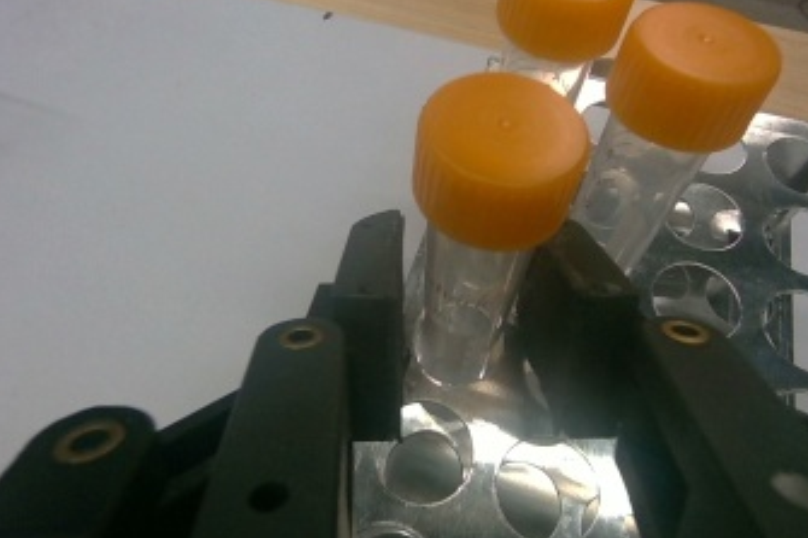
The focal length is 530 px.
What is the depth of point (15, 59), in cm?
25.8
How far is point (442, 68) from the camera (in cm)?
25.5
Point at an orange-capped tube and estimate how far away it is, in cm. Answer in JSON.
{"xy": [500, 158], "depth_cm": 5.2}
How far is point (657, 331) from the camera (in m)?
0.073
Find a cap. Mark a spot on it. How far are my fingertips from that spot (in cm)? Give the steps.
Where the fingertips would meet: at (465, 291), depth ≈ 11.2 cm
Cap: at (560, 10), depth ≈ 8.1 cm
Ahead = object depth - fingertip depth = 8.1 - 11.2 = -3.1 cm
Right of the fingertips ≈ 1.2 cm
Down from the fingertips ≈ -4.5 cm
Straight-line distance = √(ahead² + right² + down²) = √((-3.1)² + 1.2² + (-4.5)²) = 5.6 cm
